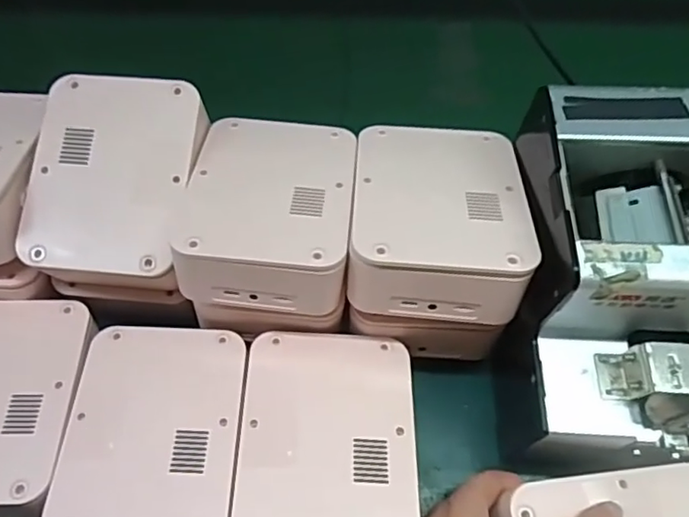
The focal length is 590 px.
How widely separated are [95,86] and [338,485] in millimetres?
283

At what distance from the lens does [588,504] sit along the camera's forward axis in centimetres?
32.0

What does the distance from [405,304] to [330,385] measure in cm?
6.7

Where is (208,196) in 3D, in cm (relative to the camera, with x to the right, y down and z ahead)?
(-8.0, -3.6, 34.3)

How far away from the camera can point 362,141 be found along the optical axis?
0.380m

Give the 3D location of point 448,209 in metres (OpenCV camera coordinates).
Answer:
(0.057, -0.027, 0.335)

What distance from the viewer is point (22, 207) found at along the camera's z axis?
1.128 ft

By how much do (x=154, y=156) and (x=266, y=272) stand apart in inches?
4.21

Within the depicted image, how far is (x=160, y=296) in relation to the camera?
0.374 meters

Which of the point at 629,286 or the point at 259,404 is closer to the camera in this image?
the point at 629,286

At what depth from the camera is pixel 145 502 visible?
1.005 feet

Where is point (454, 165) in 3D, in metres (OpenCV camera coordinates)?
(0.066, -0.056, 0.363)

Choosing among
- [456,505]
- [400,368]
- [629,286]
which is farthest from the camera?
[400,368]

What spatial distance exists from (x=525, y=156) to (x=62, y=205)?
285mm

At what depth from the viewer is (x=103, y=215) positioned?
1.122 ft

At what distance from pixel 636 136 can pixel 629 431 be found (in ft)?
0.506

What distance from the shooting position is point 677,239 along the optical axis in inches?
12.41

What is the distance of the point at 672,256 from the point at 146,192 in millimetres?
280

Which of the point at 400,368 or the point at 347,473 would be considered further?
the point at 400,368

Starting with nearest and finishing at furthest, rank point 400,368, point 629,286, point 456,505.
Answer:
point 629,286 < point 456,505 < point 400,368

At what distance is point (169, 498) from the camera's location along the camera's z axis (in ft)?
1.012

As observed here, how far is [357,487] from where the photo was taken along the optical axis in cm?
31.7

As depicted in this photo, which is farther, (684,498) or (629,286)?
(684,498)
